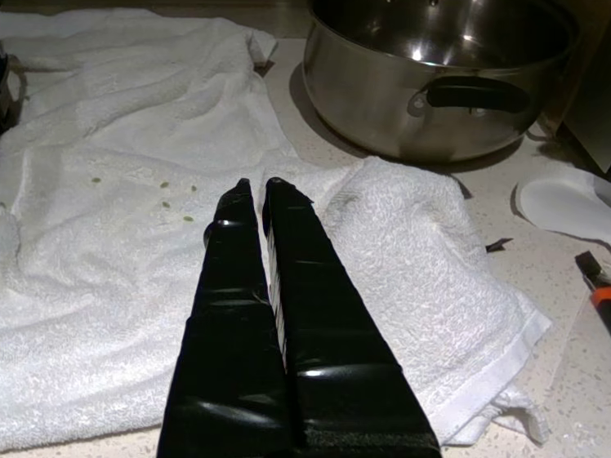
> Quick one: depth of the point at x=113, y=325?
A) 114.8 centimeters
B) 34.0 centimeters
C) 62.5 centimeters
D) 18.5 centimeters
B) 34.0 centimeters
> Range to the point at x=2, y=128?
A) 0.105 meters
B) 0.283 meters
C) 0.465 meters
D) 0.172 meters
C) 0.465 meters
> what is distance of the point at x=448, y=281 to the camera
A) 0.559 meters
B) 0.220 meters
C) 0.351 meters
C) 0.351 meters
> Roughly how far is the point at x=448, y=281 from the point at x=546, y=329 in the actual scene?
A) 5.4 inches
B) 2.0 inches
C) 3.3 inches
C) 3.3 inches
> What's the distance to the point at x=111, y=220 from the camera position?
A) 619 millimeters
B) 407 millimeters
B) 407 millimeters
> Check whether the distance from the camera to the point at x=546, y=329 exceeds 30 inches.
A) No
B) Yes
A) No
